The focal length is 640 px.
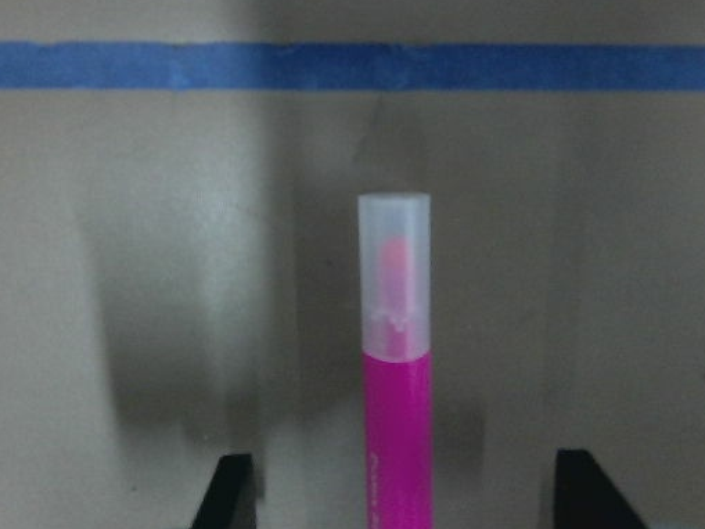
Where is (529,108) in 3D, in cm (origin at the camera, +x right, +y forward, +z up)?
(3.9, 14.2, 3.5)

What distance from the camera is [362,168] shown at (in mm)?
142

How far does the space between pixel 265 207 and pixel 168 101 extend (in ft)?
0.10

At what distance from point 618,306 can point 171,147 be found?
4.30 inches

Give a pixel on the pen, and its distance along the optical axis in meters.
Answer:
(394, 371), 0.143 meters

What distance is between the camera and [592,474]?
0.450 ft

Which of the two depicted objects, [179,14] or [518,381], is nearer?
[179,14]

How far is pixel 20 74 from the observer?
0.13 metres

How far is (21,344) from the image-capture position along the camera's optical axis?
0.14 meters

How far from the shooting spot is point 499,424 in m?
0.16

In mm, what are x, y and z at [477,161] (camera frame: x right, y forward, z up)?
(28, 143, 23)

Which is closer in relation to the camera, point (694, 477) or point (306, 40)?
point (306, 40)

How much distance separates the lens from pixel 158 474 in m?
0.15

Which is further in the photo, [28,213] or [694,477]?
[694,477]

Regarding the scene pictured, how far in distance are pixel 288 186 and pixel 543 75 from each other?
61mm

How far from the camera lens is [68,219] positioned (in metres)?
0.14

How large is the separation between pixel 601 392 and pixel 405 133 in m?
0.08

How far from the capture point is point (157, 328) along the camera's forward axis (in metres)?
0.15
